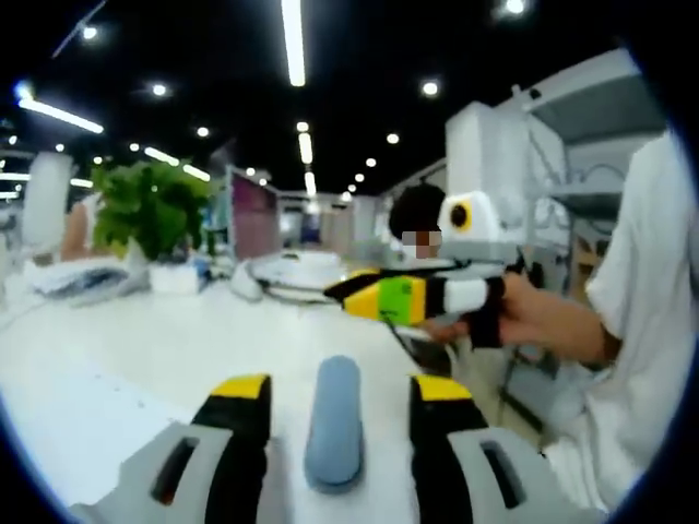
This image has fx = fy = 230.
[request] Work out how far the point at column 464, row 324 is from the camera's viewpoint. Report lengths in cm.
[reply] 20.1 cm from the camera.
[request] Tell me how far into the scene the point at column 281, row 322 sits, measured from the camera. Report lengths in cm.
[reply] Estimated at 29.5 cm.
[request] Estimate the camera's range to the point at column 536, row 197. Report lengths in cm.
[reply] Roughly 95.4 cm from the viewpoint.
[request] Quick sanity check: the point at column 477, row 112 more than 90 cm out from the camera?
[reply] Yes.
